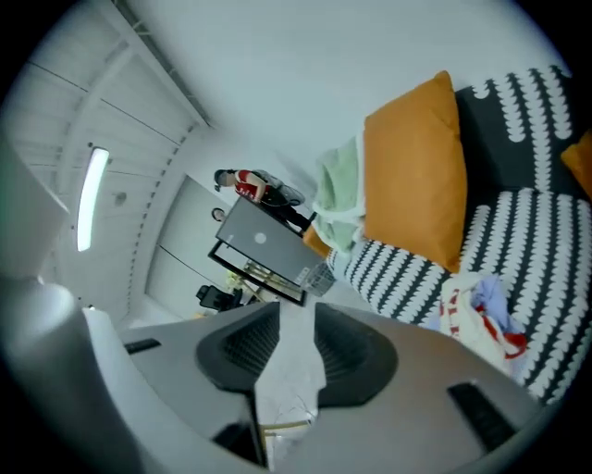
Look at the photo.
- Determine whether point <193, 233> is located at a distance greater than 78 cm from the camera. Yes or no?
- Yes
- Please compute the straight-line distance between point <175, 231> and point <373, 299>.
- ~245.6 cm
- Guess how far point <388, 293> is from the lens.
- ~35.2 cm
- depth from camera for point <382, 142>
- ~32.6 cm
